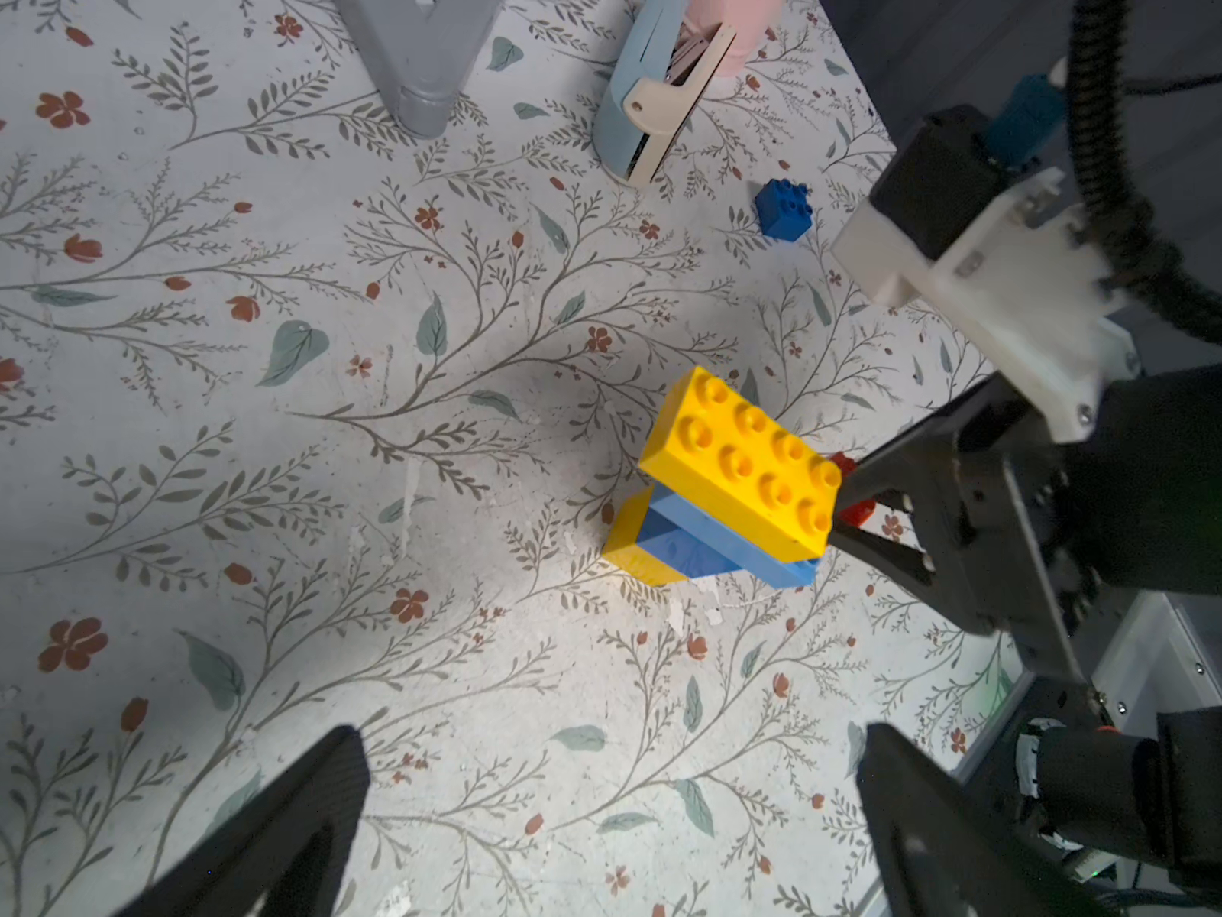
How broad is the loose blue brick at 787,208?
4.1 cm
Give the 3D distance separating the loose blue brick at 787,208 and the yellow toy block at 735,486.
28.5 cm
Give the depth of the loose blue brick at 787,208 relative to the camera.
36.6 cm
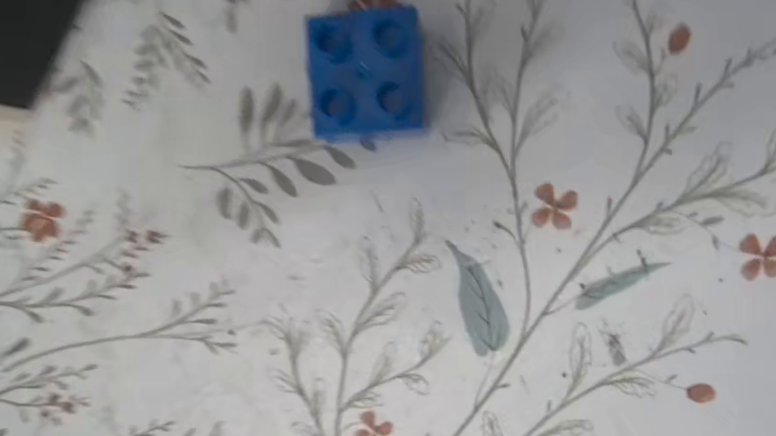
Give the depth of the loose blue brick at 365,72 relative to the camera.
16.5 cm
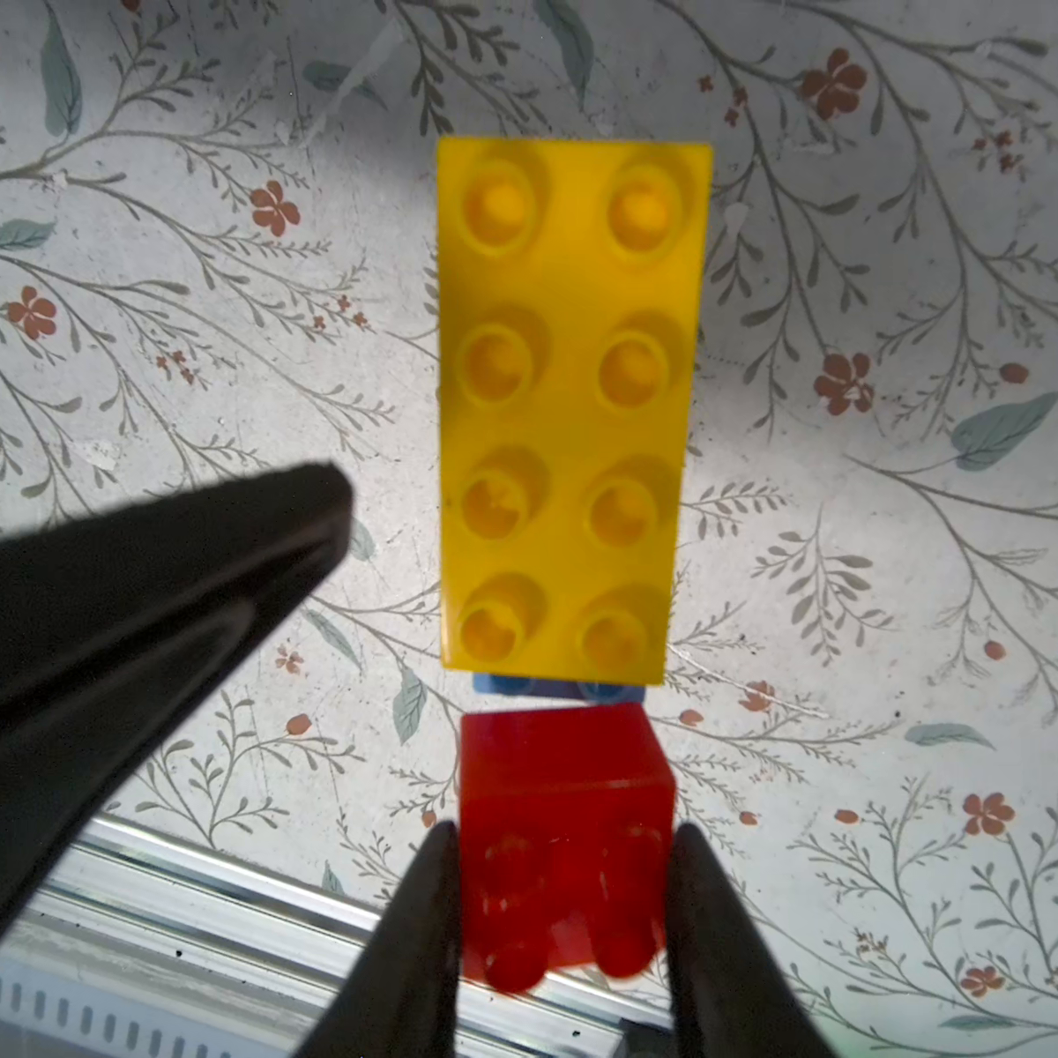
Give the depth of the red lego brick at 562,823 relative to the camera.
8.4 cm
